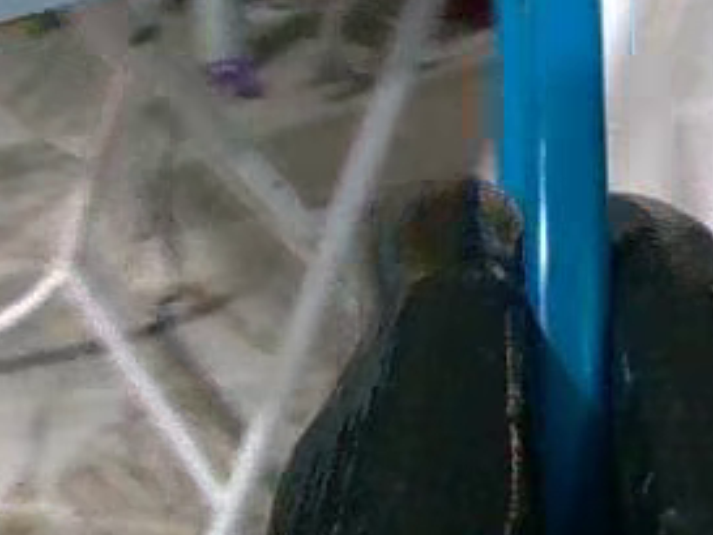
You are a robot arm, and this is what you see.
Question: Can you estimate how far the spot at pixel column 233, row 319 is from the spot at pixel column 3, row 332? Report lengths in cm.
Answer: Straight line: 26.3 cm.

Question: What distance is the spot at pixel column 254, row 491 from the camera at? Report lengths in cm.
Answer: I'd say 88.6 cm.

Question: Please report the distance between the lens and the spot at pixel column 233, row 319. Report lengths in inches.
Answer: Close to 50.6 in.

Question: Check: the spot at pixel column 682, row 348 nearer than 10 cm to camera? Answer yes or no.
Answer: yes

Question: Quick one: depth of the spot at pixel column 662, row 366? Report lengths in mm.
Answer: The camera is 66 mm from the spot at pixel column 662, row 366.

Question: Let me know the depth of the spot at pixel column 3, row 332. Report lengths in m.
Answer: Roughly 1.289 m.

